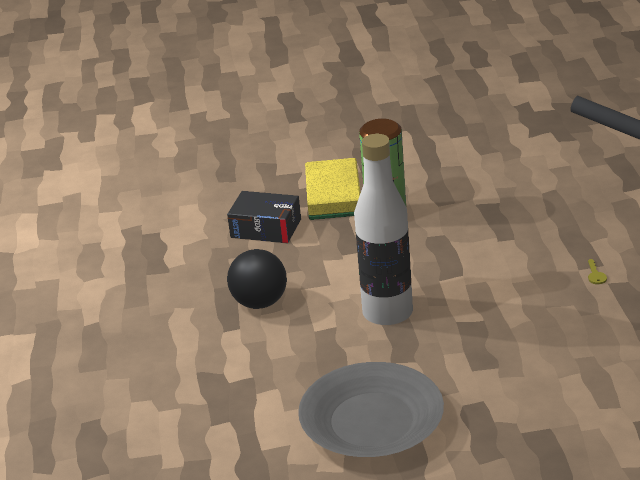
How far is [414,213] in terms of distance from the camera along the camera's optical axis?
1.896 m

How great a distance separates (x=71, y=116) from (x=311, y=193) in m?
0.479

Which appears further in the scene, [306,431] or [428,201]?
[428,201]

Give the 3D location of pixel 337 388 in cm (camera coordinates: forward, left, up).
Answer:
(159.7, -1.9, -16.2)

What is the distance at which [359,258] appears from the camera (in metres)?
1.674

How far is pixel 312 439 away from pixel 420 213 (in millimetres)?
468

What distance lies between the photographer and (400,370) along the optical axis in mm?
1603

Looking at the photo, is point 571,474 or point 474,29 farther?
point 474,29

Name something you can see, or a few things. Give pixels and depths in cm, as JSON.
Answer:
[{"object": "plate", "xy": [371, 409], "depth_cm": 157.5}, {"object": "ball", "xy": [256, 279], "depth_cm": 170.5}]

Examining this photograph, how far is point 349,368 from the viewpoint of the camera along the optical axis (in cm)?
161.2

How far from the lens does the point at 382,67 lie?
224.4 cm

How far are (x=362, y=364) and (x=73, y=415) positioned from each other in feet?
1.063

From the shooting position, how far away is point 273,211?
1.858m

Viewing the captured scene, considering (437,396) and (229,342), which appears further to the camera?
(229,342)

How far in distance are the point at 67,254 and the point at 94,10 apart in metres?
0.752

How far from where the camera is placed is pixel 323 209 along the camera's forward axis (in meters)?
1.894

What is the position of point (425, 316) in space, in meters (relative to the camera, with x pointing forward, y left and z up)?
(1.711, -0.123, -0.090)

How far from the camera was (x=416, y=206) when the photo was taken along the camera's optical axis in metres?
1.910
